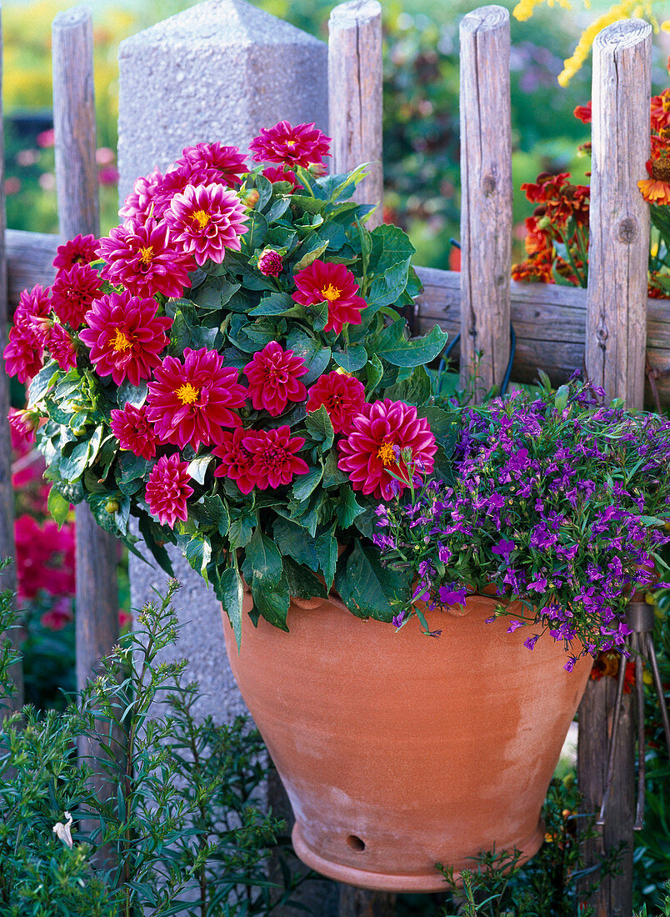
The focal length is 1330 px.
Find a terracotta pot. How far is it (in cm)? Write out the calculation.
Location: (407, 736)
Edges: (242, 695), (552, 767)
Size in the image = √((552 - 242)² + (767 - 695)²) = 318 px
Real size ≈ 27.5 cm
Distance = focal length × real size / size in the image = 1330 × 27.5 / 318 = 115.0 cm
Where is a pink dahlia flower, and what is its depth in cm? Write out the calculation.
Location: (194, 399)
Edges: (161, 439), (222, 366)
Size in the image = √((222 - 161)² + (439 - 366)²) = 95 px
Real size ≈ 7.6 cm
Distance = focal length × real size / size in the image = 1330 × 7.6 / 95 = 106.4 cm
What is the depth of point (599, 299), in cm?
127.2
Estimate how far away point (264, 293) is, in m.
1.130
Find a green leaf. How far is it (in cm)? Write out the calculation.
Location: (370, 585)
Edges: (347, 558), (395, 614)
Size in the image = √((395 - 347)² + (614 - 558)²) = 74 px
Real size ≈ 6.0 cm
Distance = focal length × real size / size in the image = 1330 × 6.0 / 74 = 107.8 cm
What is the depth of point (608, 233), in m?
1.255
